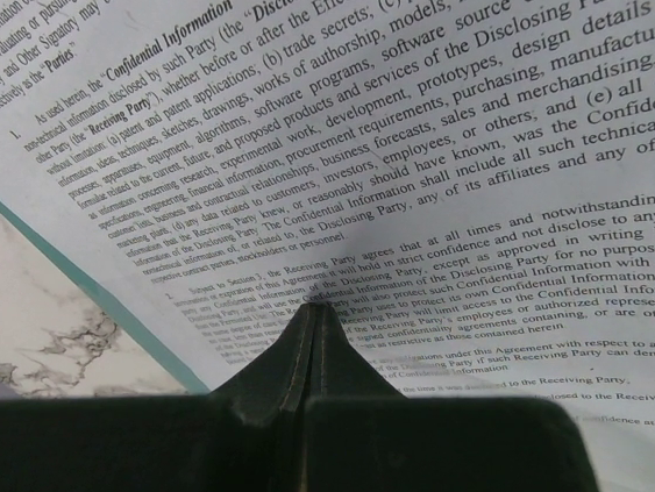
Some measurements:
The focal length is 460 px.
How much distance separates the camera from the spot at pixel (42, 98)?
4.9 inches.

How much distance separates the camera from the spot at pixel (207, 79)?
4.2 inches.

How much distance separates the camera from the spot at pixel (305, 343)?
4.2 inches.

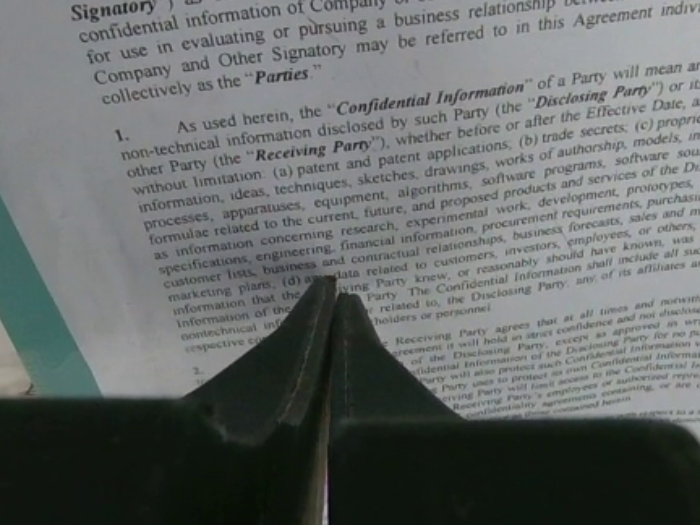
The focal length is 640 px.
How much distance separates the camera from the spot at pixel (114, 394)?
6.8 inches.

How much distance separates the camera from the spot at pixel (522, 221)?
5.9 inches.

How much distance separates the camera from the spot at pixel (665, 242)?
6.3 inches.

